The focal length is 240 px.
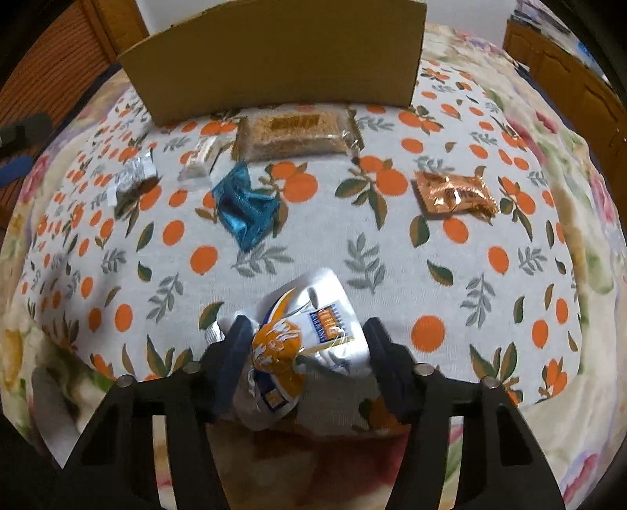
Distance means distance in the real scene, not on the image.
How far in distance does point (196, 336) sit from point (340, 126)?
183mm

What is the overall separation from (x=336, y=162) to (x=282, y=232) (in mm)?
72

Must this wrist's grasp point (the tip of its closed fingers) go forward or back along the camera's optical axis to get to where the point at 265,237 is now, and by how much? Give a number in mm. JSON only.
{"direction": "forward", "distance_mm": 24}

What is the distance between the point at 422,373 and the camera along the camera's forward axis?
68 mm

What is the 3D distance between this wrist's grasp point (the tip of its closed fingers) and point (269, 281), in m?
0.035

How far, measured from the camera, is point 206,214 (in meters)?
0.166

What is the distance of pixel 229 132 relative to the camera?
8.12 inches

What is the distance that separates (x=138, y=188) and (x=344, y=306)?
0.222m

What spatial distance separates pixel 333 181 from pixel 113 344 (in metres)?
0.207

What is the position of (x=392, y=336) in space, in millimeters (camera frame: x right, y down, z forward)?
(47, 42, 122)

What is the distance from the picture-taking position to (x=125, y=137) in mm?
249

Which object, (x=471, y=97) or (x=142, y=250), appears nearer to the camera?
(x=142, y=250)

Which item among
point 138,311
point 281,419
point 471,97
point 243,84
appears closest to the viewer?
point 281,419

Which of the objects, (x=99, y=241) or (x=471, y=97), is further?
(x=471, y=97)

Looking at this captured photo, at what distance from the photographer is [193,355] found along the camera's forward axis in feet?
0.413

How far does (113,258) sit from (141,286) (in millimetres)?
52

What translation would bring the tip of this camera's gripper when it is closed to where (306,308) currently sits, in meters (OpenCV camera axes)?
(-0.001, -0.014, -0.017)

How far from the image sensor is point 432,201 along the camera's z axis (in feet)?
0.474

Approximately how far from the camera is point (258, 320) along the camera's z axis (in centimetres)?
11.7

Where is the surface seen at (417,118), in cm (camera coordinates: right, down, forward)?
(11.2, -14.3, 19.6)

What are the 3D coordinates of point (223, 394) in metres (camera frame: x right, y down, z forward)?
(-0.027, 0.043, 0.065)

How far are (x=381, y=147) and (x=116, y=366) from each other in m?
0.270

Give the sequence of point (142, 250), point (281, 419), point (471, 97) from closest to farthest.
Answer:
point (281, 419)
point (142, 250)
point (471, 97)

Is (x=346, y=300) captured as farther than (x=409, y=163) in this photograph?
No

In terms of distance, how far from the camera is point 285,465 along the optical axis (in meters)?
0.111

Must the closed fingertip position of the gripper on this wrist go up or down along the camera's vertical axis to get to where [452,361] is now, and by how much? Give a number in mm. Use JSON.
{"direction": "down", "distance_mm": 22}

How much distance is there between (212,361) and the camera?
0.243ft
